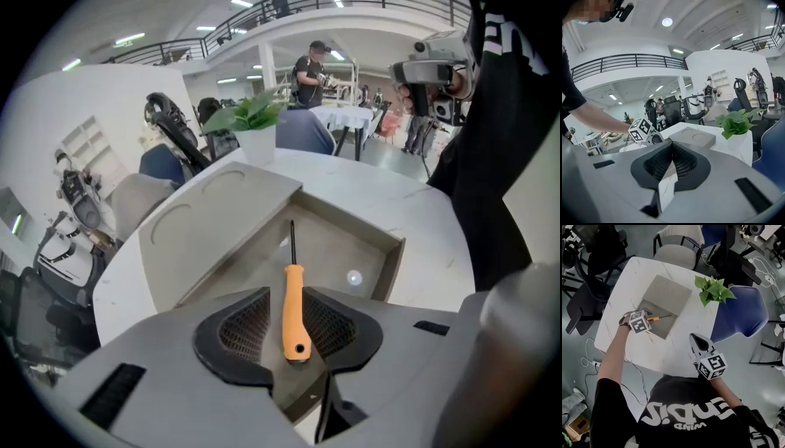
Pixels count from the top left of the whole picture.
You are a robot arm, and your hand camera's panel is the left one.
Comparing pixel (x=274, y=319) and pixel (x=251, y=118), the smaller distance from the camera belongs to pixel (x=274, y=319).
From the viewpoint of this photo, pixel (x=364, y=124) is 885 mm away.
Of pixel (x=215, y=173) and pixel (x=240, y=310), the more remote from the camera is pixel (x=215, y=173).
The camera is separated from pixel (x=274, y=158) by 359 mm.
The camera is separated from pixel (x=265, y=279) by 155 mm.
